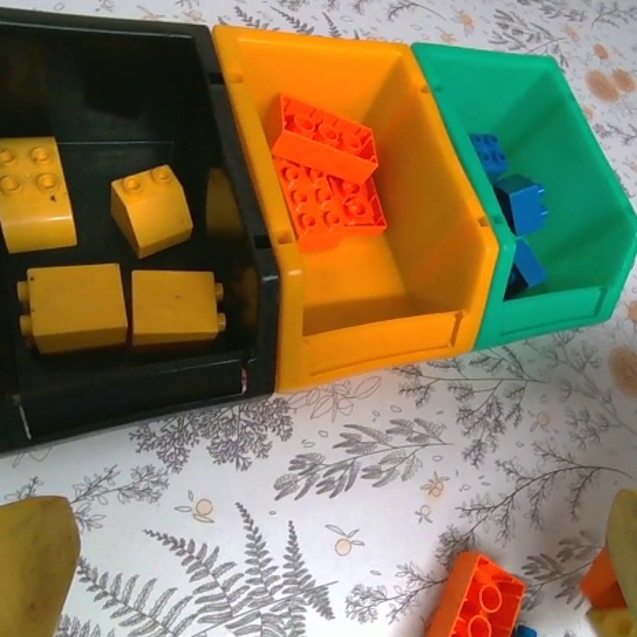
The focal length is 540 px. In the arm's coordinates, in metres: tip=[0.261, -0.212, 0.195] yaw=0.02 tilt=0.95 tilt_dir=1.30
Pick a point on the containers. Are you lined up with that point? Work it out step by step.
Containers: at (368, 342)
Going straight down, the gripper lands at: (193, 552)
Error right in the picture ≈ 0.071 m
Error up in the picture ≈ 0.098 m
Picture right, in the arm's axes = (cos(yaw), sin(yaw)) = (cos(0.02), sin(0.02)) = (1.000, 0.020)
Picture up, in the arm's axes = (-sin(yaw), cos(yaw)) = (-0.020, 1.000)
Move = error right × picture right + error up × picture up = 0.071 × (1.000, 0.020) + 0.098 × (-0.020, 1.000) = (0.069, 0.099) m
Target = tip + move = (0.261, -0.212) + (0.069, 0.099) = (0.330, -0.113) m
Length of the move = √(0.069² + 0.099²) = 0.121 m
Lined up (within 0.02 m)? 0.121 ≥ 0.02, so no
